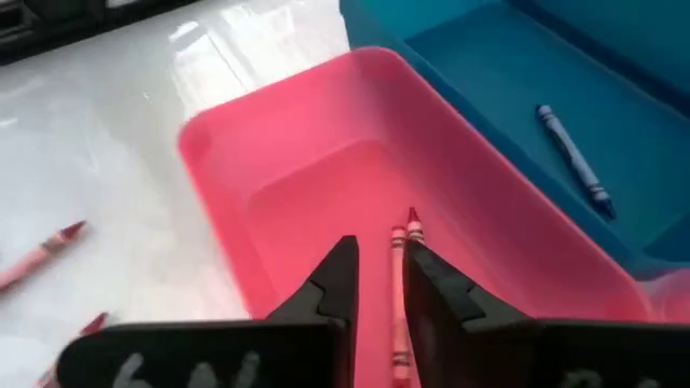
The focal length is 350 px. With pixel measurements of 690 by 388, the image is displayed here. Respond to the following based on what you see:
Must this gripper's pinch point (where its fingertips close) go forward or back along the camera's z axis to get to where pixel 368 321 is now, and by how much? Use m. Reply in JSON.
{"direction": "forward", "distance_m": 0.086}

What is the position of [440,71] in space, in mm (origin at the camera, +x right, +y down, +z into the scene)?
(75, -102, 287)

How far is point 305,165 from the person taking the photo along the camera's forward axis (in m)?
0.240

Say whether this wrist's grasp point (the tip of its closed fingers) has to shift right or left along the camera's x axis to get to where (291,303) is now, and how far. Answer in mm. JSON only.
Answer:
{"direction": "left", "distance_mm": 21}

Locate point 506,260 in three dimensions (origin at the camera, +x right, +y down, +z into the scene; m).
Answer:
(0.086, 0.035, 0.191)

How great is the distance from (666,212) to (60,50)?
50.6 centimetres

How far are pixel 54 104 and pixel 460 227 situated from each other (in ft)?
1.095

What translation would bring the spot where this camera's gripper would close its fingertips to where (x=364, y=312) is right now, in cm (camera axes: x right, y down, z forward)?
(-0.2, 4.7, 8.8)

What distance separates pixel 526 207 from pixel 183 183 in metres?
0.213

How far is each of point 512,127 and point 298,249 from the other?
17.6cm

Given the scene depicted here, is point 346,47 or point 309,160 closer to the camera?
point 309,160

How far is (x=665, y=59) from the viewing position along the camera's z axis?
246 mm

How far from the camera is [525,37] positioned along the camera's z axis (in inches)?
11.97

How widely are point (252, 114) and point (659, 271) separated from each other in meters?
0.204

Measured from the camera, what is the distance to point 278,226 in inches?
8.72

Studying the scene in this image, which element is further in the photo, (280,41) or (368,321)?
(280,41)

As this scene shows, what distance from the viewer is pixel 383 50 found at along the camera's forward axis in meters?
0.200

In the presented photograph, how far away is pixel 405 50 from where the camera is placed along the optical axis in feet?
0.667

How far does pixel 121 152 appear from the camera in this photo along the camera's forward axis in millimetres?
257

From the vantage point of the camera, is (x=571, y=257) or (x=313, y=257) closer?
(x=571, y=257)

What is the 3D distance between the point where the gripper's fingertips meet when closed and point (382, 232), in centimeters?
11.3

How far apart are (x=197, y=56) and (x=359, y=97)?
0.174 meters

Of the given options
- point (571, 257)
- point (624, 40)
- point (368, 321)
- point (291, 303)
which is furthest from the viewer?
point (624, 40)

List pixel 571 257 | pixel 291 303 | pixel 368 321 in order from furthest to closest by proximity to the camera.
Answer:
1. pixel 368 321
2. pixel 571 257
3. pixel 291 303

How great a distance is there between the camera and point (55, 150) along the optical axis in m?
0.259

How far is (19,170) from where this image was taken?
0.821 ft

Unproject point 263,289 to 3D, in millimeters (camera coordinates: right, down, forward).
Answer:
(-49, 53, 199)
